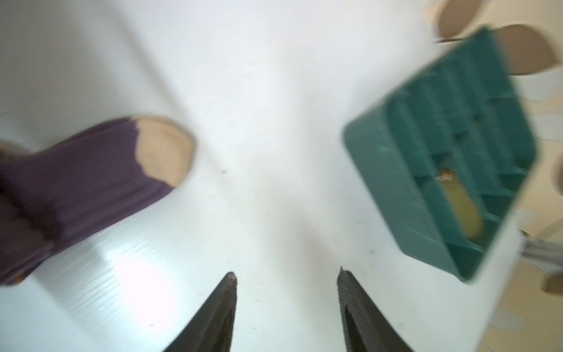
> Looking at this photo, which direction (right or left) should the gripper shift to line up with the olive sock at (462, 207)?
right
> would sliding the gripper to the right take it further from the dark green tray at (396, 188)? Yes or no?
no
> In the direction the gripper is pointing, would moving 2.4in leave the fingertips short of the dark green tray at (396, 188)? Yes or no?
yes
> moving the gripper 3in forward: do the fingertips end up past the olive sock at (462, 207)? Yes or no?
no
